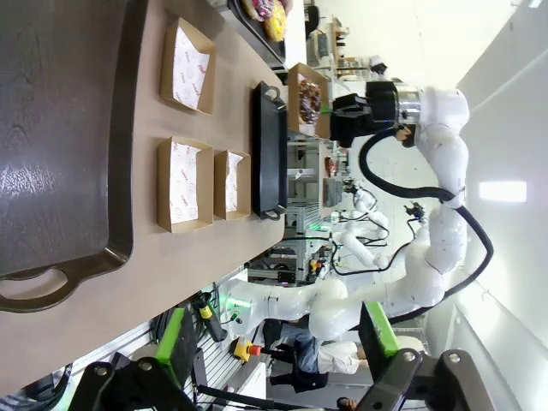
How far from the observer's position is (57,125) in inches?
10.22

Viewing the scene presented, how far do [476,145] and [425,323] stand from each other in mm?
3299

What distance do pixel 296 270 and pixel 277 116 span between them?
177.2 cm

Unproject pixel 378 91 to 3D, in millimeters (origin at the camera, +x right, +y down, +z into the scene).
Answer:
(224, -253, 604)

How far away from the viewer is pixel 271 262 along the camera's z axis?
275.5 centimetres

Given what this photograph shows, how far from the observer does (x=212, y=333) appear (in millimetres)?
873

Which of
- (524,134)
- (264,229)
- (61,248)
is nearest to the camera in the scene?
(61,248)

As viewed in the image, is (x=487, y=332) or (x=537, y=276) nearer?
(x=537, y=276)

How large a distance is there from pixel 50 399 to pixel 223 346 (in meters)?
0.725

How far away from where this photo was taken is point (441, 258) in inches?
28.31

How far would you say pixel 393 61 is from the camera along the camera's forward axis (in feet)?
12.843

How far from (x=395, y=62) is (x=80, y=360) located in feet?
15.509

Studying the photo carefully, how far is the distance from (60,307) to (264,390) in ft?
4.037

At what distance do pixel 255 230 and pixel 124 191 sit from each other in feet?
1.773

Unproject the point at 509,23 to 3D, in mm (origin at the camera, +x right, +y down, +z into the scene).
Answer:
(2156, -1710, 1851)

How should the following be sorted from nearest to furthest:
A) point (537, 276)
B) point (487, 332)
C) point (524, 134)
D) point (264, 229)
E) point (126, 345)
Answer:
point (126, 345) < point (264, 229) < point (537, 276) < point (524, 134) < point (487, 332)

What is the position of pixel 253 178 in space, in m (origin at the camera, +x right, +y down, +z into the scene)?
(-0.054, -0.085, 0.831)

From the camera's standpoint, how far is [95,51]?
294mm

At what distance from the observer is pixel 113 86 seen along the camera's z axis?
0.332m

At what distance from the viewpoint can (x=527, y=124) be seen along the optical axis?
191.0 cm

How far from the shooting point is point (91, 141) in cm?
30.8

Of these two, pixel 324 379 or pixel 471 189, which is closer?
pixel 324 379

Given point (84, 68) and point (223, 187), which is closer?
point (84, 68)
